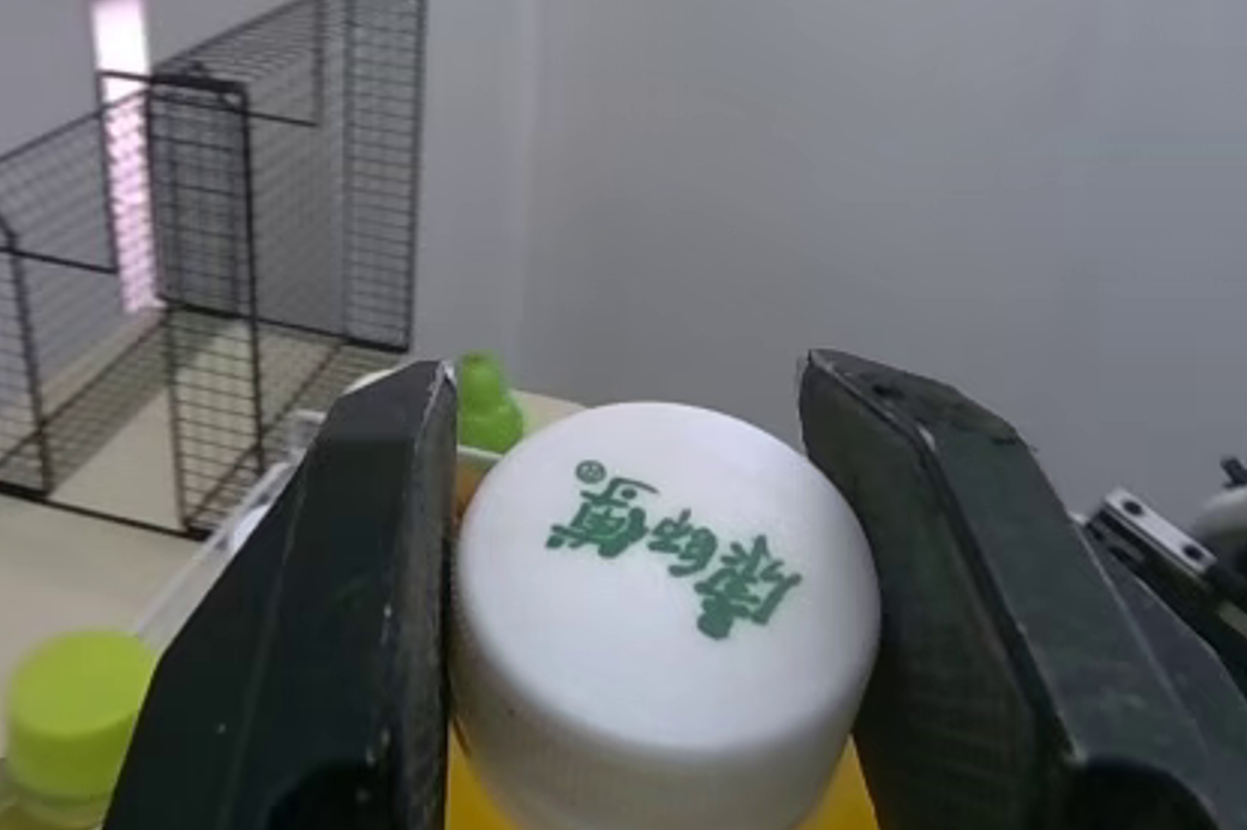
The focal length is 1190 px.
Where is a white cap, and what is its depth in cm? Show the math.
Location: (665, 578)
Opposite edges: (455, 638), (873, 652)
Span in the image = sqrt((873 - 455)^2 + (652 - 638)^2) = 418 px
True span ≈ 2.7 cm
Depth = focal length * true span / span in the image = 1190 * 2.7 / 418 = 7.7 cm
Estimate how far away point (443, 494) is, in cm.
8.8
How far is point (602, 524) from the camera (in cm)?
8.2
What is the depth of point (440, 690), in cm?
7.7
